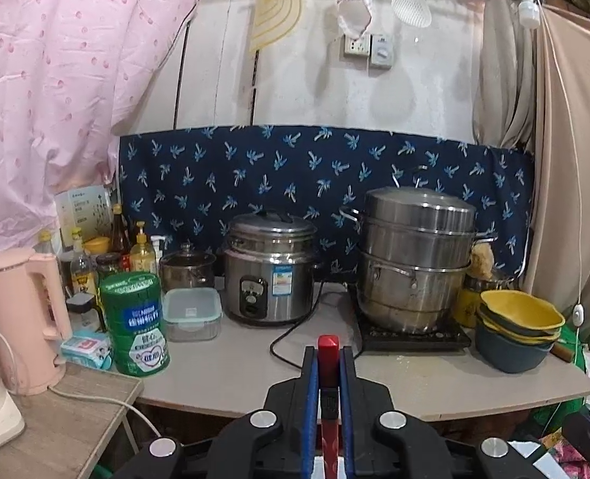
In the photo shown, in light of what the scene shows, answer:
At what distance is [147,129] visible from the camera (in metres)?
1.104

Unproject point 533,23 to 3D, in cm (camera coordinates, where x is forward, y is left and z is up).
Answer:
(62.6, -67.7, 67.7)

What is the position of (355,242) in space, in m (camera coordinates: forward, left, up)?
(1.078, -0.201, -0.010)

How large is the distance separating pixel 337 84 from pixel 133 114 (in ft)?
2.415

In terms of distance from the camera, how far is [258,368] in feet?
2.129

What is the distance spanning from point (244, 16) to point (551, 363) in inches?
58.95

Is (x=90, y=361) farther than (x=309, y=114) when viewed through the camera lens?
No

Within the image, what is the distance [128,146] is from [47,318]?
747 millimetres

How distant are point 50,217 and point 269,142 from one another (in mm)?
712

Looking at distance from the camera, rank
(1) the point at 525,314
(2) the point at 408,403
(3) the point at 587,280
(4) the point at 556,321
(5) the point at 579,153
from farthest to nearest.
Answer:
(3) the point at 587,280
(5) the point at 579,153
(1) the point at 525,314
(4) the point at 556,321
(2) the point at 408,403

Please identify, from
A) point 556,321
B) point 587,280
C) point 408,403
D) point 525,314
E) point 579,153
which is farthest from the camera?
point 587,280

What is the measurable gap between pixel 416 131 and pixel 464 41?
0.458m

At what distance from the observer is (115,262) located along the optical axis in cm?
83.9

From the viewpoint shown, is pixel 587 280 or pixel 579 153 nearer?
pixel 579 153

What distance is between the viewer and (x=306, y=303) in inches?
33.95

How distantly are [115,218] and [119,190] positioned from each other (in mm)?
211

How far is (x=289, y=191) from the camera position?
103.0 centimetres

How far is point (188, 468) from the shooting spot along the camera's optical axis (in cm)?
6.0

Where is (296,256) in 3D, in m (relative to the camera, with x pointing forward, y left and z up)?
(0.805, -0.004, -0.041)

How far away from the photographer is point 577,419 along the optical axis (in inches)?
4.61

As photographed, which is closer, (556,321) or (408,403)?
(408,403)

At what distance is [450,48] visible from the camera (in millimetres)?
1004

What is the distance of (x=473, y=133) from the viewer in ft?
3.515
